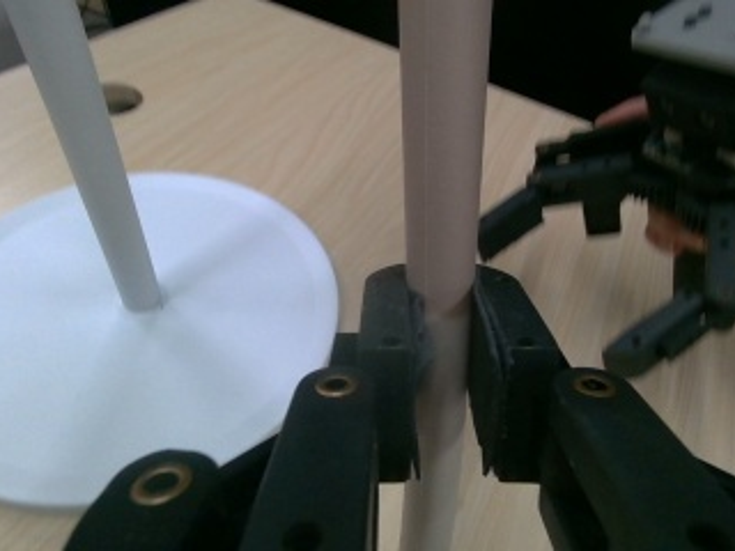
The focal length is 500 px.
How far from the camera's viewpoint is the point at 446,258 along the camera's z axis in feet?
0.294

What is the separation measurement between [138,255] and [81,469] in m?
0.095

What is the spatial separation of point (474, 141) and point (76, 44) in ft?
0.484

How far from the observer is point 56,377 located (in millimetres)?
237

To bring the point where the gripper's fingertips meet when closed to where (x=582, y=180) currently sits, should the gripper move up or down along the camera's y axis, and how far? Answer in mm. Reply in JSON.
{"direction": "up", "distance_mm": 54}

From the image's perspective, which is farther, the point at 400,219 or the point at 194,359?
the point at 400,219

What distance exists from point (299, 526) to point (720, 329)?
0.187m

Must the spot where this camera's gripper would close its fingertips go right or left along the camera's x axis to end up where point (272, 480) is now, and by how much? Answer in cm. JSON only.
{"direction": "left", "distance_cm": 2.5}

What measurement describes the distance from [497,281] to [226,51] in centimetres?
45.7

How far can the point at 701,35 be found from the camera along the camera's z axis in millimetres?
184

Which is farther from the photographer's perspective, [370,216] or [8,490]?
[370,216]

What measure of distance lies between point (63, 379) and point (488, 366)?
0.226 m

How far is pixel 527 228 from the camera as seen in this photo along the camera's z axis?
0.257 m

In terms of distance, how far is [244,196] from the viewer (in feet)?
1.077

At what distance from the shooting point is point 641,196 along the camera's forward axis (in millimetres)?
231

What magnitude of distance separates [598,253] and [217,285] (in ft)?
0.858

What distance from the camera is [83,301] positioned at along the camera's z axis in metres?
0.265

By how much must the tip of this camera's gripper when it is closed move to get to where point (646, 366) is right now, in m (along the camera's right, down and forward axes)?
(0.085, 0.025, 0.061)

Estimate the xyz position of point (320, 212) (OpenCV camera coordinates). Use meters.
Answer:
(-0.032, -0.043, 0.344)

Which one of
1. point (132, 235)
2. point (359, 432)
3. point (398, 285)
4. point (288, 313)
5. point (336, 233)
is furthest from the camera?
point (336, 233)

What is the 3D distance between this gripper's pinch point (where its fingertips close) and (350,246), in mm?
216

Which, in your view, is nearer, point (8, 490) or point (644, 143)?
point (8, 490)

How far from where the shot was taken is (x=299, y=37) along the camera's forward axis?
50.4 cm

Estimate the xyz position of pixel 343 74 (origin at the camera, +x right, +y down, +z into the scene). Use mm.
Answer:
(-22, -189, 469)

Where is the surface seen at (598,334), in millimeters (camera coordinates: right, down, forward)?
(144, 37, 305)

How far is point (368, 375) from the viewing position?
73 mm

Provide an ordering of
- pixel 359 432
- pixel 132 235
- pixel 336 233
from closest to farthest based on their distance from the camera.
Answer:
pixel 359 432, pixel 132 235, pixel 336 233
